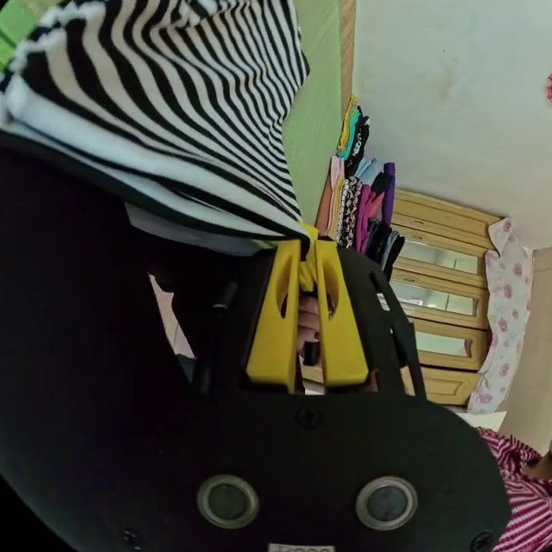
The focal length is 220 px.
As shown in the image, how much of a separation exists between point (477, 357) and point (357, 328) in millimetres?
2364

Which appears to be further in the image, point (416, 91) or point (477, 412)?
point (477, 412)

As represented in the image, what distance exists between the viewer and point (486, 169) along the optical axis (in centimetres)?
103.4

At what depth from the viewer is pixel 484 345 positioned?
1402 mm

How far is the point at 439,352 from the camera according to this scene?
5.262ft

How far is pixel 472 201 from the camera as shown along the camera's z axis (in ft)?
4.90

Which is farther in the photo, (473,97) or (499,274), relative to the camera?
(499,274)

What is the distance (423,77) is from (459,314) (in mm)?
1964

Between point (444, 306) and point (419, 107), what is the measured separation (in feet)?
5.60

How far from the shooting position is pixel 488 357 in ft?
4.21

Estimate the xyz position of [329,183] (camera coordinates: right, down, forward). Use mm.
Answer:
(242, -427, 928)

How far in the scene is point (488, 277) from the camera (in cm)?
143.0

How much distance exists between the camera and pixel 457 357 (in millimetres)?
1494

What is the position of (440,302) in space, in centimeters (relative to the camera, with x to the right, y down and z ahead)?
(151.7, 28.9, 168.0)

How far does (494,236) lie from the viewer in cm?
142.8

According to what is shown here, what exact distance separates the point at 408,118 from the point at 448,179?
0.79 metres

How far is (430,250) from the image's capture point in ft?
5.71

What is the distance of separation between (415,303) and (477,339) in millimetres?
767

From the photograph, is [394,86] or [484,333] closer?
[394,86]

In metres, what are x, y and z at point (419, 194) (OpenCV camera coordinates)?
(1.418, -0.801, 1.777)

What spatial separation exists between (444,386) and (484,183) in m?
1.89
